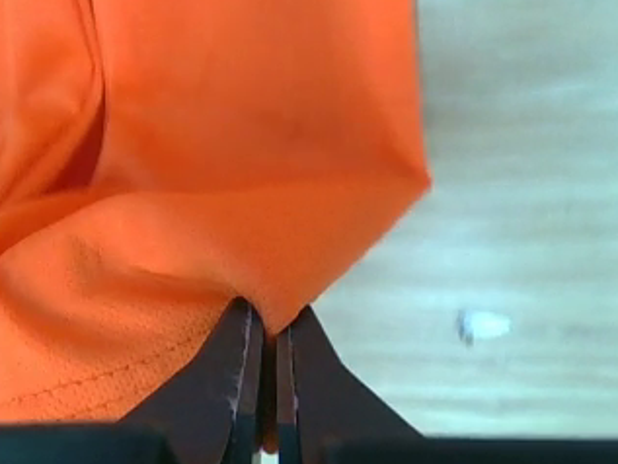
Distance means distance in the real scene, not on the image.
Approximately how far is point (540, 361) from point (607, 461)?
23.2 centimetres

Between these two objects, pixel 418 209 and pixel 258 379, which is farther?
pixel 418 209

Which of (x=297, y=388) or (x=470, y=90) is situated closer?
(x=297, y=388)

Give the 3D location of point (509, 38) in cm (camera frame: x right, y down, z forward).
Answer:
(6.0, -5.8, 23.0)

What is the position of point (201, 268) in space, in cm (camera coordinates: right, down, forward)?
(-2.1, 0.7, 15.1)

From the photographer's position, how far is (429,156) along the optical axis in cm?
24.5

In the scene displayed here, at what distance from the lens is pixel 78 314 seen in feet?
0.556

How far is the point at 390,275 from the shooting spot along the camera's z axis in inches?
10.21

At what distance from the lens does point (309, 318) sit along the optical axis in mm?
133

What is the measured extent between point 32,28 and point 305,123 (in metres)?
0.099

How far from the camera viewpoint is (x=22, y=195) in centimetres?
26.0

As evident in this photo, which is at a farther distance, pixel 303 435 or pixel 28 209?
pixel 28 209

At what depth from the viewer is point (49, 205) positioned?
0.237 m

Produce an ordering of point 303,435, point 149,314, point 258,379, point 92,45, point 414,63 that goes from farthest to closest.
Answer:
point 92,45, point 414,63, point 149,314, point 258,379, point 303,435

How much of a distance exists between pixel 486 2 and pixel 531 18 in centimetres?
1.4

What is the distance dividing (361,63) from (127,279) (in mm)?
109

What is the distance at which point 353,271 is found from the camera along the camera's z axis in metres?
0.262

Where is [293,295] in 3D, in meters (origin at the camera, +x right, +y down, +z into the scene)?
(-0.003, 0.012, 0.142)

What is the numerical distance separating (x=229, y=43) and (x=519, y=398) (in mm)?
153

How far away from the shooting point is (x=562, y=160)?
0.236m

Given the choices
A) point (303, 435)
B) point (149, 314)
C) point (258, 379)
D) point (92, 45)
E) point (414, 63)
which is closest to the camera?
point (303, 435)

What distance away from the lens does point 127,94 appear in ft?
0.834

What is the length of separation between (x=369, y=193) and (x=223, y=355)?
127 mm
